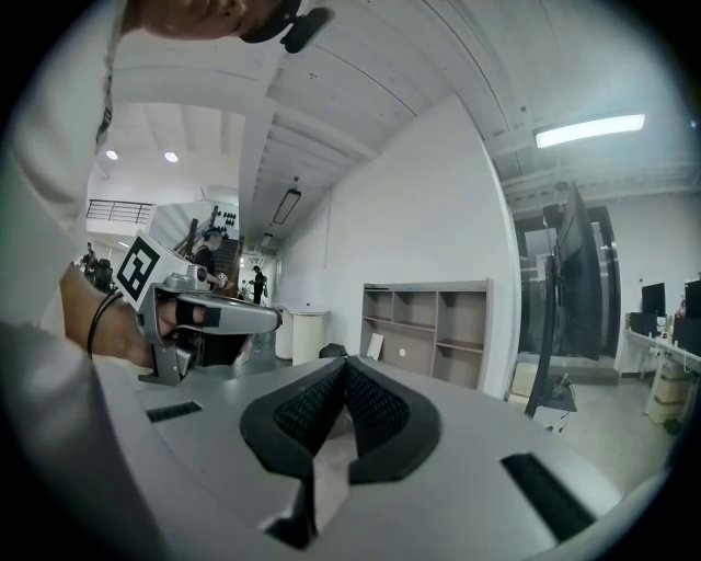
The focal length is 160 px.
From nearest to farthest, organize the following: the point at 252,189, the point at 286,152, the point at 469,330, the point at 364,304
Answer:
the point at 469,330 < the point at 364,304 < the point at 286,152 < the point at 252,189

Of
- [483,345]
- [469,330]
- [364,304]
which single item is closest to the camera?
[483,345]

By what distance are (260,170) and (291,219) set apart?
5.200 feet

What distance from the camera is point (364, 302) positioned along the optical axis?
1.323 m

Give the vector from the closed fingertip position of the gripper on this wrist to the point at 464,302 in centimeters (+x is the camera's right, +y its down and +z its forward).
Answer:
(62.3, 9.4, 70.2)

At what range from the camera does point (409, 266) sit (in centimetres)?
115.3

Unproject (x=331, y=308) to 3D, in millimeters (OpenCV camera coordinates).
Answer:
(-273, 391, 1985)

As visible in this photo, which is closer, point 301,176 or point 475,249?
point 475,249

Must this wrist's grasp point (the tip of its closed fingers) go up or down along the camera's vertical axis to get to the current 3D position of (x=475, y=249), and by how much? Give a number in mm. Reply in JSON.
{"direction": "up", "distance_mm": 204}

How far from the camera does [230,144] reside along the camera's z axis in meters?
2.946

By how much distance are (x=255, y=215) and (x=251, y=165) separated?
6.281 ft

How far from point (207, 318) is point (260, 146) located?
2.093 metres

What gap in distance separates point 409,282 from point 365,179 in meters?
1.306

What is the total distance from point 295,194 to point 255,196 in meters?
1.198

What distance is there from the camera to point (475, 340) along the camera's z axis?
728 millimetres

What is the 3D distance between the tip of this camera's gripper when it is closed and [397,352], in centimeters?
119.7

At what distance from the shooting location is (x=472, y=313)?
2.514ft

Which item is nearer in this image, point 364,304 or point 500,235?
point 500,235

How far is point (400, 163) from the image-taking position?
51.13 inches

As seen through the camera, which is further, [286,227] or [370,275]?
[286,227]

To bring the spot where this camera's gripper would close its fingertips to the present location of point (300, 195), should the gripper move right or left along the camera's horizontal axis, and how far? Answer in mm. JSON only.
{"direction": "left", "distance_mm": 729}

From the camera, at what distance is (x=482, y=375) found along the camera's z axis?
1.899ft

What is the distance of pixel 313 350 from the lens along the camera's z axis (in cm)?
158.5

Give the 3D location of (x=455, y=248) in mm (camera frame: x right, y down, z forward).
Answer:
(604, -169, 886)

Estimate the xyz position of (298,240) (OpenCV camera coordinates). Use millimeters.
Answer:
(-1208, -790, 3468)

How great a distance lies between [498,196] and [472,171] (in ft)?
0.821

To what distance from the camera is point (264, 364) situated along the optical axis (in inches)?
69.77
